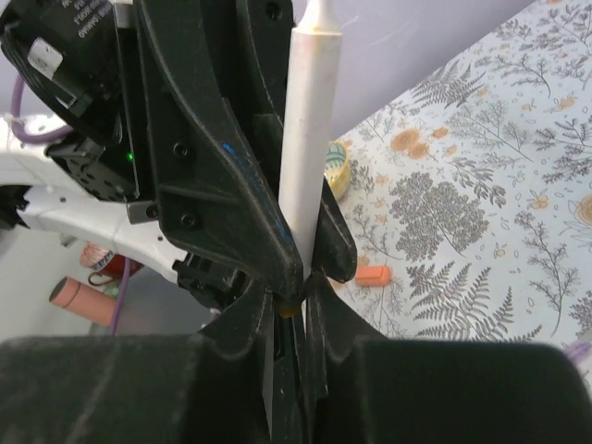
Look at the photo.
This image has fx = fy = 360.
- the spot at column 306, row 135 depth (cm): 9.9
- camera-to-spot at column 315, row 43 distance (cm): 8.7
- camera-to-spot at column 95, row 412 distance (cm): 3.1
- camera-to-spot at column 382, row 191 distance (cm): 52.0
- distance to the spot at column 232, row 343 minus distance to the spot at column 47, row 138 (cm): -21.4
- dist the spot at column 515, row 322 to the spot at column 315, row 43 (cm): 32.7
